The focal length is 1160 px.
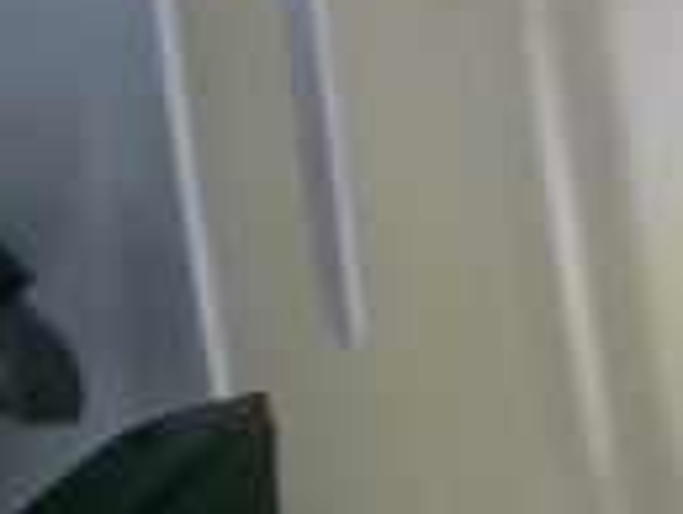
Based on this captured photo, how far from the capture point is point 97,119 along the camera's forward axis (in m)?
0.313

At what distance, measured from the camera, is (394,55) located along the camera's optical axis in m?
0.238

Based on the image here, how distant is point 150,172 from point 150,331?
0.040 meters

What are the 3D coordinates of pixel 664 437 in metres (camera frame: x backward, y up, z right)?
(-0.254, -0.041, 0.073)

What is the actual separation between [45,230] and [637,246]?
0.143 metres

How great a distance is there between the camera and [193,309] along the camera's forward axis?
293 millimetres

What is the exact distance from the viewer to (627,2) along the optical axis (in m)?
0.287

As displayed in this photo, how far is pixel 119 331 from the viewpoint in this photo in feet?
0.970

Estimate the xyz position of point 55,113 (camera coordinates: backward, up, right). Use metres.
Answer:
(-0.316, 0.034, -0.067)

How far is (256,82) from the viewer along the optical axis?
0.515 ft

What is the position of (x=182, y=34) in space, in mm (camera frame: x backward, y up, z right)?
(-139, 24, -16)

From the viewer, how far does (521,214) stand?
271 millimetres

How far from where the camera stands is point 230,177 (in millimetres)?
142

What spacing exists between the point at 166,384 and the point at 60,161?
2.48 inches

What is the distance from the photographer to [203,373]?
0.945 ft
